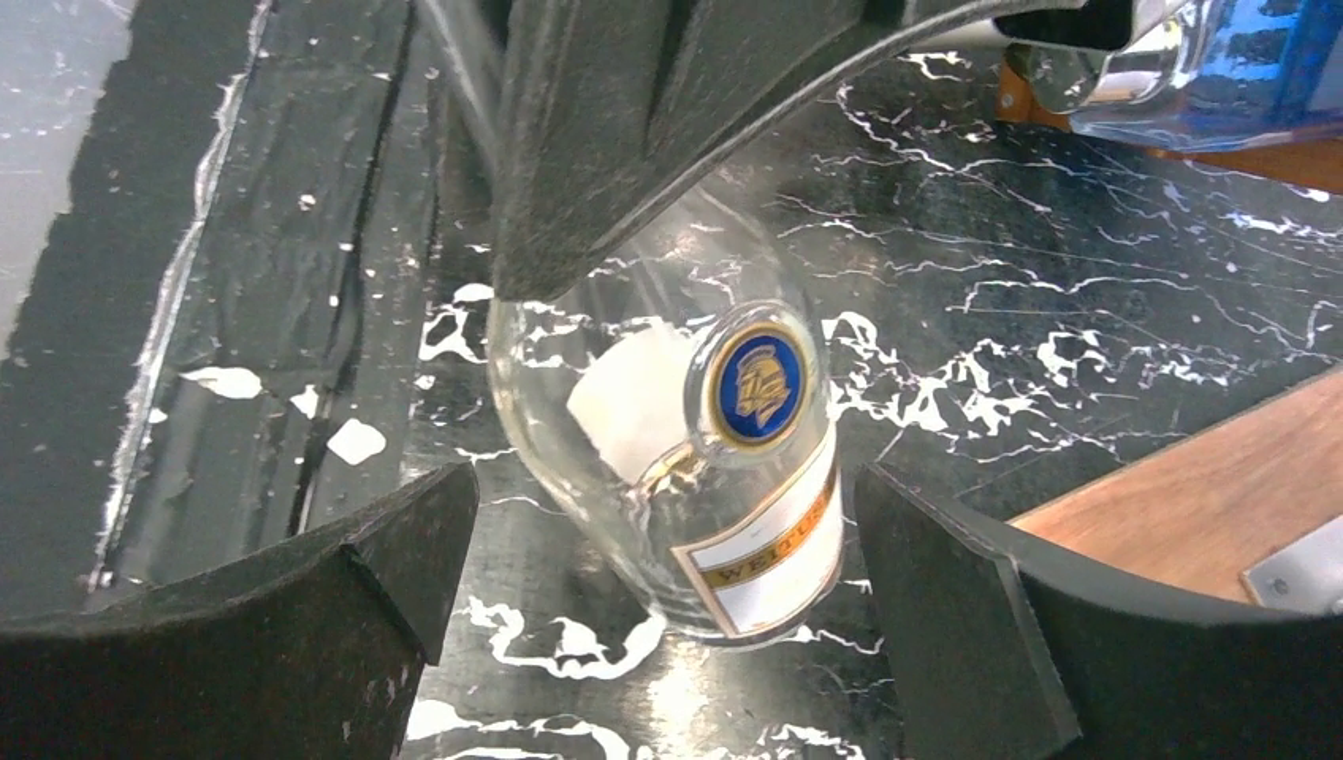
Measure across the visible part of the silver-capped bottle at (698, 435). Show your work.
Real size: about 7.5 cm
Edges: (566, 510), (825, 363)
Apparent size = sqrt((825 - 566)^2 + (510 - 363)^2) = 298 px
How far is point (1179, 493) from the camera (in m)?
0.336
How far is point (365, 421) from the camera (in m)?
0.293
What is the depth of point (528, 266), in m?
0.120
